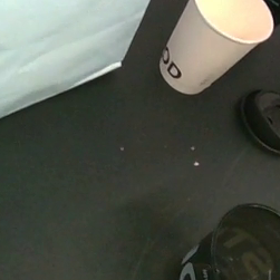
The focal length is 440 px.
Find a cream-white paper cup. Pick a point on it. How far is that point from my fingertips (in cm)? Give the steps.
Where the fingertips would meet: pixel (154, 257), depth: about 9.6 cm
Cream-white paper cup: pixel (215, 33), depth: about 40.0 cm
Ahead = object depth - fingertip depth = 40.0 - 9.6 = 30.4 cm
Right of the fingertips: about 5.8 cm
Down from the fingertips: about -9.9 cm
Straight-line distance = sqrt(ahead^2 + right^2 + down^2) = sqrt(30.4^2 + 5.8^2 + (-9.9)^2) = 32.5 cm
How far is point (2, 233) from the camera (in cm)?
33.5
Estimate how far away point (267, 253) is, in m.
0.36
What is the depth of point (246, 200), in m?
0.45
